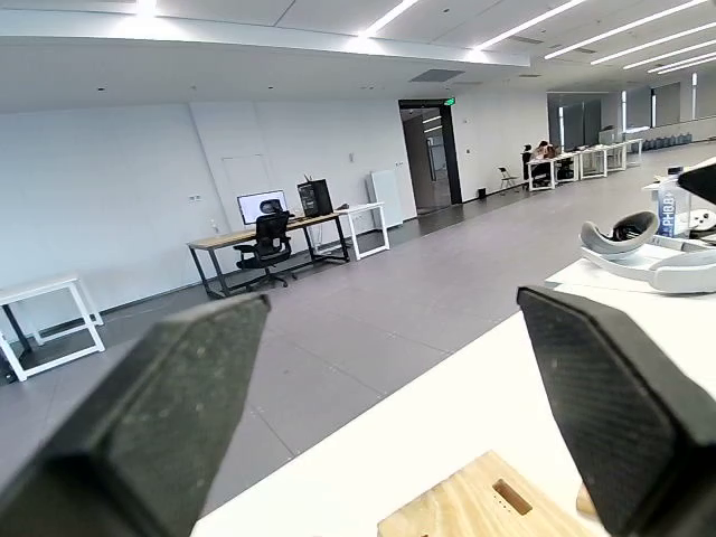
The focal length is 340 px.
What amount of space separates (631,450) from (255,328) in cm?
8.1

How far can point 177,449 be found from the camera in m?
0.056

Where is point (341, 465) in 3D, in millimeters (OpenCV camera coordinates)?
(-26, 177, 332)

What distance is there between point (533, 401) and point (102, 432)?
0.408 meters

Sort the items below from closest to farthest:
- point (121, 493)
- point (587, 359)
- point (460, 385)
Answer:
point (121, 493), point (587, 359), point (460, 385)

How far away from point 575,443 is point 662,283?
593mm

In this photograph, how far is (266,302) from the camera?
0.095 meters

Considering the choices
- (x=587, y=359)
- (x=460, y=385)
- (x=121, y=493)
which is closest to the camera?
(x=121, y=493)

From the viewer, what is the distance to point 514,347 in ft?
1.576

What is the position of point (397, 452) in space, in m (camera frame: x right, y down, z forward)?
(0.030, 0.168, 0.340)

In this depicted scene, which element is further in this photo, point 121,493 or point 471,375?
point 471,375

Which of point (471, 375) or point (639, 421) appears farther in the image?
point (471, 375)

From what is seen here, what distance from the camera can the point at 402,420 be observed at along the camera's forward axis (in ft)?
1.245

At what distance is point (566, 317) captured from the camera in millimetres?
74

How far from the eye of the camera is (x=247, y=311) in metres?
0.084

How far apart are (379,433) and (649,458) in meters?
0.344

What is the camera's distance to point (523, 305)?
9.4 centimetres

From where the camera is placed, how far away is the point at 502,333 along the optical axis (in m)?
0.529

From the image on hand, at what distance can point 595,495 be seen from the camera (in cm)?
6.5

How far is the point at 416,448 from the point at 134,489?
333 mm

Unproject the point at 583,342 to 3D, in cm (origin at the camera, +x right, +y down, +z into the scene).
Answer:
(4.3, 1.1, 6.8)

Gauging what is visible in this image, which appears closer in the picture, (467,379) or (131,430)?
(131,430)
